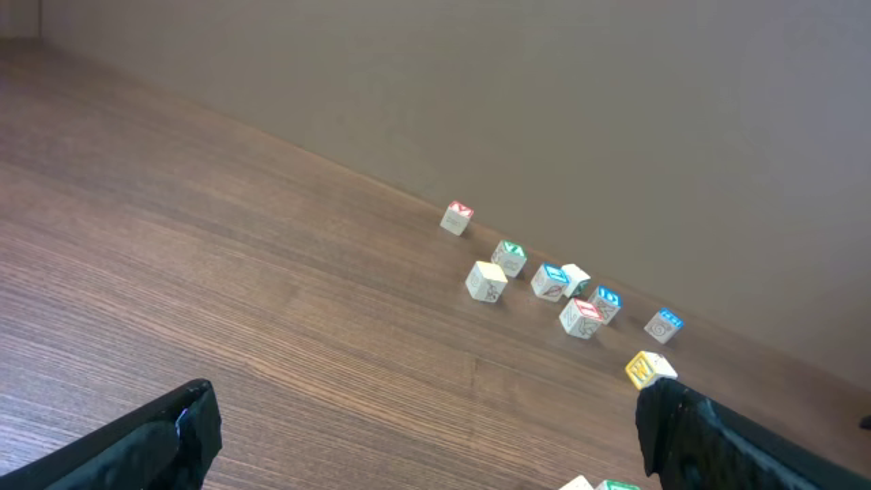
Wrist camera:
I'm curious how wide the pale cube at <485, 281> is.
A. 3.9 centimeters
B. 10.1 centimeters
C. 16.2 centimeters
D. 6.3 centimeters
A
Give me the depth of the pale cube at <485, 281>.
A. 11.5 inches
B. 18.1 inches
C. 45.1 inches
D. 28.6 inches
B
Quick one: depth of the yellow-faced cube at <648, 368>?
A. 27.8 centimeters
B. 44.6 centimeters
B
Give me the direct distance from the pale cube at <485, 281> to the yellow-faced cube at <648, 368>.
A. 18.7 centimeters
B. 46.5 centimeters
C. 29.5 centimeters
A
